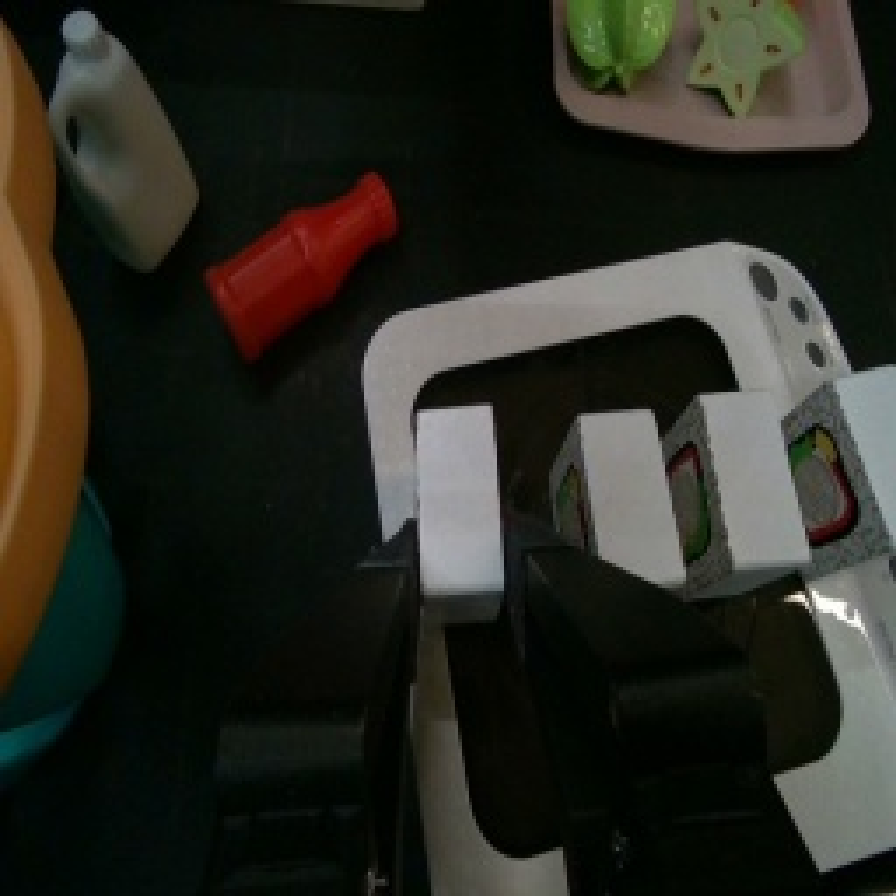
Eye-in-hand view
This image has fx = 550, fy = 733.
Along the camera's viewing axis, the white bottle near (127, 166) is 19.7 centimetres out.
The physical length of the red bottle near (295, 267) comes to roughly 7.1 centimetres.
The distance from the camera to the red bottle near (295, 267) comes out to 20.1 centimetres.
